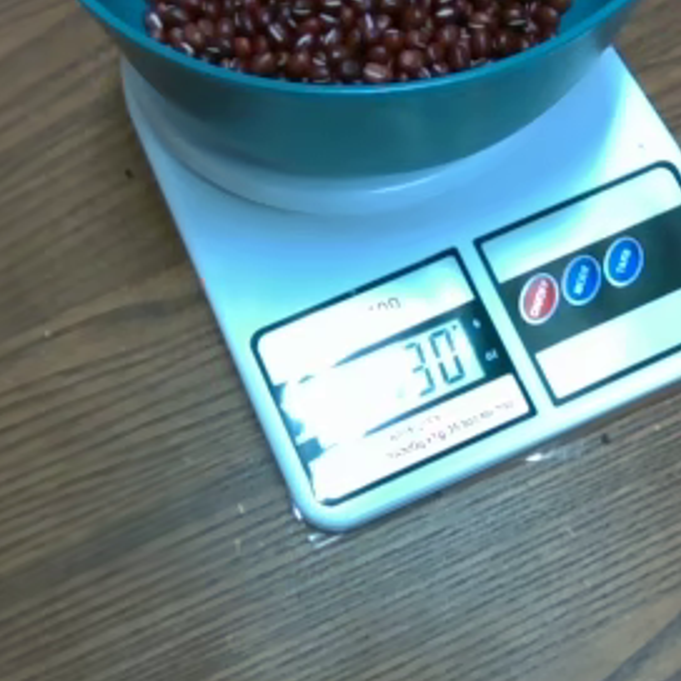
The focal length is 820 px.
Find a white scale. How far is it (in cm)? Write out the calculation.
Position in the image: (474, 299)
Opposite edges: (214, 309), (660, 118)
Size in pixels = sqrt((660 - 214)^2 + (309 - 118)^2) = 485 px
True size: about 15.1 cm
Distance from the camera = focal length * true size / size in pixels = 820 * 15.1 / 485 = 25.5 cm
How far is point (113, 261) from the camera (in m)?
0.27
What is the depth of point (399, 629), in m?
0.23
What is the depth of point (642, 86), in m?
0.28
